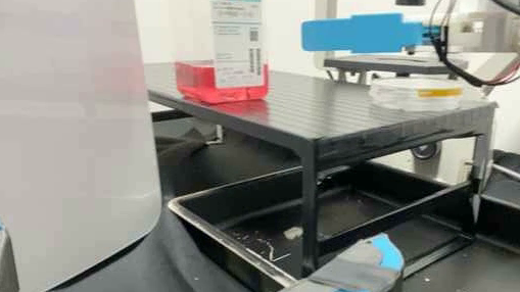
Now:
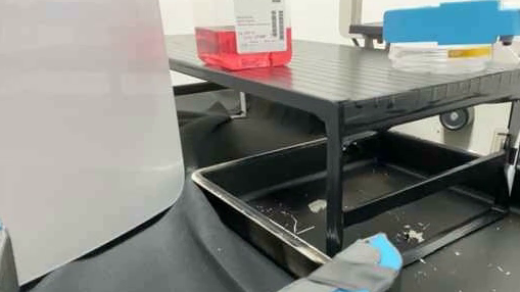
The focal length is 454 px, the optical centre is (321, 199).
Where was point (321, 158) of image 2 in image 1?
[296, 185]
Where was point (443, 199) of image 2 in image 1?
[415, 227]
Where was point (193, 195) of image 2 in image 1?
[170, 223]
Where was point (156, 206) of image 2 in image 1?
[134, 233]
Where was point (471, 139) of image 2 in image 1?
[439, 168]
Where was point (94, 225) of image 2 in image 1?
[69, 254]
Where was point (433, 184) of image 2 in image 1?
[405, 212]
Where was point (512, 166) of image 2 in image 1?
[477, 196]
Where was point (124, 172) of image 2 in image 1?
[100, 201]
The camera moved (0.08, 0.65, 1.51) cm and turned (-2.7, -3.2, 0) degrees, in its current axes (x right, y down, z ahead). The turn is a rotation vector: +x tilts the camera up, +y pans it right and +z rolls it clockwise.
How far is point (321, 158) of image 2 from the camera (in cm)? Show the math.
Match in image 1: (296, 185)
Lens distortion: small
With the camera's turn undone = (296, 185) rotated by (2.7, 3.2, 0) degrees = (321, 164)
Parallax in y = 164 - 158 = 6 px, too small to triangulate
Depth by eye ~ 58.1 cm
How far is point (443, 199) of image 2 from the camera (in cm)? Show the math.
Match in image 1: (415, 227)
Lens distortion: small
With the camera's turn undone = (415, 227) rotated by (2.7, 3.2, 0) degrees = (442, 206)
Parallax in y = 206 - 199 = 7 px, too small to triangulate
Depth by eye ~ 51.1 cm
